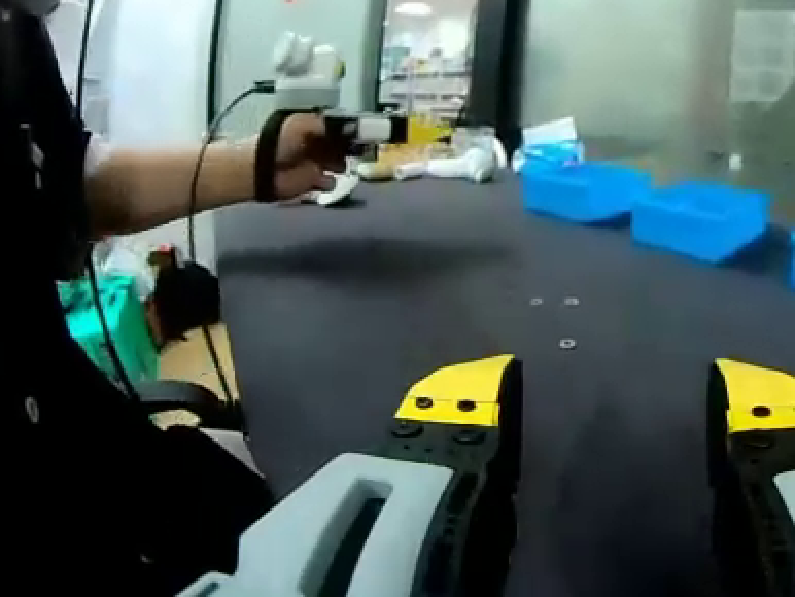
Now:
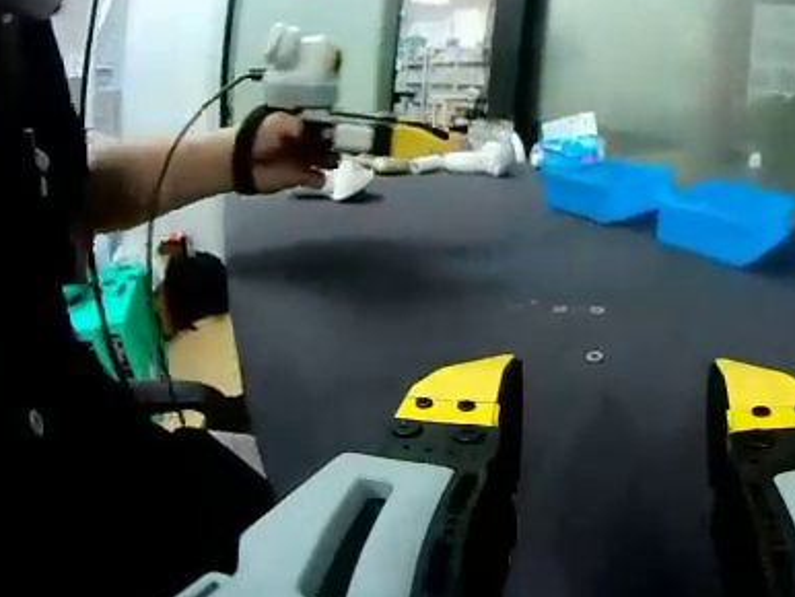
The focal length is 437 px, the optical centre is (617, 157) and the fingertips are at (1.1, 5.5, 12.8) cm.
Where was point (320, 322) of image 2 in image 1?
[312, 324]
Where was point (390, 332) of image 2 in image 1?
[381, 333]
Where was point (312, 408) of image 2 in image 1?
[306, 407]
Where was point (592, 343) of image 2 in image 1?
[569, 334]
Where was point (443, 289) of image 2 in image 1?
[432, 291]
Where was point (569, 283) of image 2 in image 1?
[552, 282]
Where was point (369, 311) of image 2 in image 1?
[360, 314]
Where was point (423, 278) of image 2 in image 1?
[411, 281]
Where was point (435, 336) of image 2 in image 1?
[425, 337]
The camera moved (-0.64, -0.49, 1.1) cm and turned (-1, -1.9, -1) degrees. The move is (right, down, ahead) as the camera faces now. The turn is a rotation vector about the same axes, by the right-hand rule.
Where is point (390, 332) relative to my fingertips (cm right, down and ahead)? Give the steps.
In image 1: (381, 333)
Lens distortion: too large to triangulate
Depth by eye: about 23.9 cm
Right of the camera: about -14.8 cm
Down from the camera: about 11.4 cm
Offset = (right, down, depth) - fingertips = (-14.8, 11.4, 23.9) - (1.1, 5.5, 12.8) = (-15.9, 5.9, 11.1) cm
Would closing now pinch that exact spot? no
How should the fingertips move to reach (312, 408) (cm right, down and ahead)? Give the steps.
In image 1: (306, 407)
Lens distortion: too large to triangulate
Depth by eye: about 15.1 cm
Right of the camera: about -15.3 cm
Down from the camera: about 12.6 cm
Offset = (right, down, depth) - fingertips = (-15.3, 12.6, 15.1) - (1.1, 5.5, 12.8) = (-16.4, 7.1, 2.3) cm
Would closing now pinch that exact spot? no
